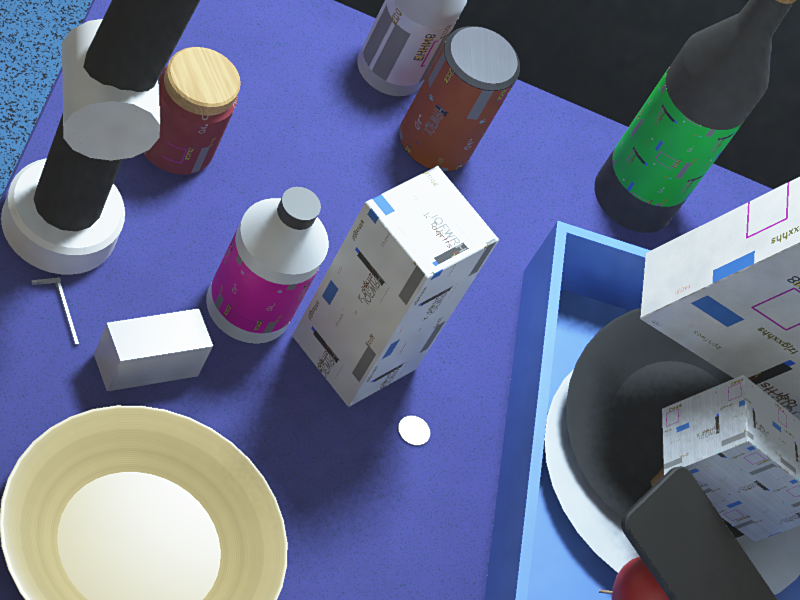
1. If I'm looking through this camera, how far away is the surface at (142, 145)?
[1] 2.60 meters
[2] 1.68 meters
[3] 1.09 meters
[2]
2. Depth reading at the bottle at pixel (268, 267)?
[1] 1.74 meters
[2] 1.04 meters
[1]
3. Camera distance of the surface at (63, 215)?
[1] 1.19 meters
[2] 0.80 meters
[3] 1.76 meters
[3]
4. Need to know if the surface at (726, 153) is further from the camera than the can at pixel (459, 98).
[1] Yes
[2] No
[1]
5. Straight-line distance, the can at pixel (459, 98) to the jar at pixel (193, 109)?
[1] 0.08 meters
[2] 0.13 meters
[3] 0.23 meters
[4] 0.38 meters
[3]
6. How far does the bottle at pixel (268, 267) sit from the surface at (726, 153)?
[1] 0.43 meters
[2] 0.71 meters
[2]
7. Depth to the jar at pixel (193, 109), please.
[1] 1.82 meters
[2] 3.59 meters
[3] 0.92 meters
[1]
